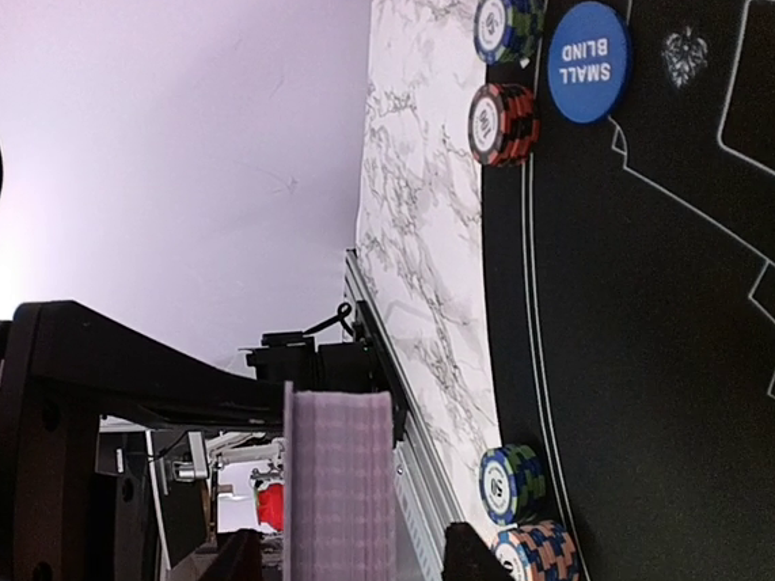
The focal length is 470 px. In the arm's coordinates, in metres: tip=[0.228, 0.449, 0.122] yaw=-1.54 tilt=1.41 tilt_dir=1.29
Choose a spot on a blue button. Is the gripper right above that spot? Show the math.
Blue button: at (591, 45)
Going straight down, the gripper lands at: (353, 549)
Offset right in the image ≈ -0.048 m, after correcting for the viewing angle (in raw pixels, the point is right of the landing spot)
Offset up in the image ≈ 0.141 m
Image right, in the arm's axes = (cos(yaw), sin(yaw)) = (cos(-1.54), sin(-1.54)) = (0.031, -1.000)
Image up, in the arm's axes = (-sin(yaw), cos(yaw)) = (1.000, 0.031)
Move = offset right × image right + offset up × image up = -0.048 × (0.031, -1.000) + 0.141 × (1.000, 0.031) = (0.140, 0.052) m
Goal = tip + move = (0.228, 0.449) + (0.140, 0.052) = (0.368, 0.501) m
Length of the move = √(0.140² + 0.052²) = 0.149 m
Lined up (within 0.02 m)? 0.149 ≥ 0.02, so no
